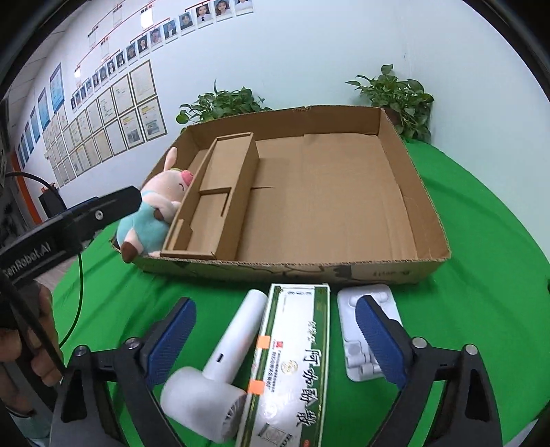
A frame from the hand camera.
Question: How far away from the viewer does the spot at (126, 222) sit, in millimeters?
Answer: 236 millimeters

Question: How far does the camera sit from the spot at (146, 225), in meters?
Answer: 0.245 meters

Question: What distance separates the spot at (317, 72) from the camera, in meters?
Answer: 0.872 meters

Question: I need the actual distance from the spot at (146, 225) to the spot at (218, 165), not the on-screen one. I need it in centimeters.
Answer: 15.2 centimeters

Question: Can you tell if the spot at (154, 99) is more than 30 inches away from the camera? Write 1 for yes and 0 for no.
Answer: 1

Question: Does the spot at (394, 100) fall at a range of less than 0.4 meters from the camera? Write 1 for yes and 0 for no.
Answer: 0

